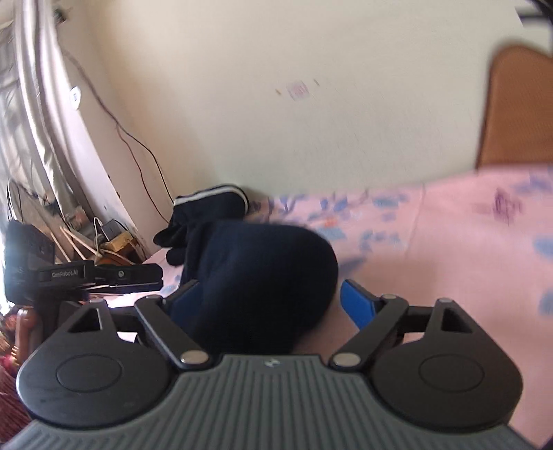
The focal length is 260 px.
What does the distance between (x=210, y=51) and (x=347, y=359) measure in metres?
0.601

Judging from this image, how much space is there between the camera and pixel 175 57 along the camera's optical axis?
0.490 meters

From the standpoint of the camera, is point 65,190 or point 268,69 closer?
point 268,69

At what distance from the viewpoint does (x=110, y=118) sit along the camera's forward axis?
2.310 feet

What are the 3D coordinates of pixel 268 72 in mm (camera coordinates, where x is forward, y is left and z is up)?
(416, 21, 307)

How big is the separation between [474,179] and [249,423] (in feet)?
1.333

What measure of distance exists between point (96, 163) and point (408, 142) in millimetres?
987

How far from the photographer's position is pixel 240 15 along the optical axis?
36.2cm

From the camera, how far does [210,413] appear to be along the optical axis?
0.041 metres

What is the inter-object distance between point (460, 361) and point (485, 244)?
322 mm

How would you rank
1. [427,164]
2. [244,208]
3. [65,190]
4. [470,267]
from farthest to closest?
[65,190] → [244,208] → [427,164] → [470,267]

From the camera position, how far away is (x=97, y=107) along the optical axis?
2.167ft

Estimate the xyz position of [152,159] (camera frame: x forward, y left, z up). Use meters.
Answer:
(0.782, 0.437, 0.263)

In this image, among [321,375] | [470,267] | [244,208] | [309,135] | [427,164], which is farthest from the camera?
[244,208]

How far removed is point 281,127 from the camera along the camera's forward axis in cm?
45.9

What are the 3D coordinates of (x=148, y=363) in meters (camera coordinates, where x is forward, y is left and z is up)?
(0.052, 0.033, -0.032)

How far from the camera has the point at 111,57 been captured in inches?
24.62

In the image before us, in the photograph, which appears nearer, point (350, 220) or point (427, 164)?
point (427, 164)

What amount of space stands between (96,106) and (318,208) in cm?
84.6

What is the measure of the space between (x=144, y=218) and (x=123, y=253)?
217 millimetres

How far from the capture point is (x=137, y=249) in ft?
2.938

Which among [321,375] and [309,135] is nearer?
[321,375]

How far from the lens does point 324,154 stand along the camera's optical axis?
1.421 feet
